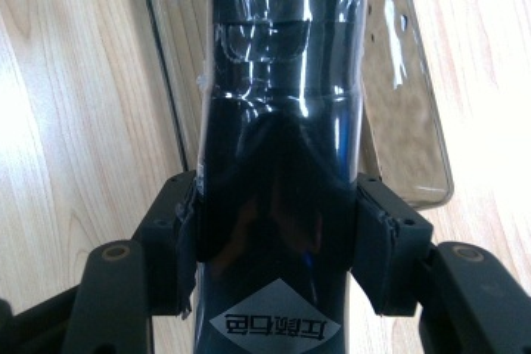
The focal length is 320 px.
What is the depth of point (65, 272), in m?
0.248
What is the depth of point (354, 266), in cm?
8.7
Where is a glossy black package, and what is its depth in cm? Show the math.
Location: (276, 177)
Opposite edges: (198, 171), (354, 180)
Span in pixels = sqrt((354 - 198)^2 + (180 - 171)^2) = 156 px
Actual span ≈ 4.1 cm
Distance = focal length * actual span / span in pixels = 320 * 4.1 / 156 = 8.4 cm
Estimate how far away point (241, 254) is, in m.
0.082
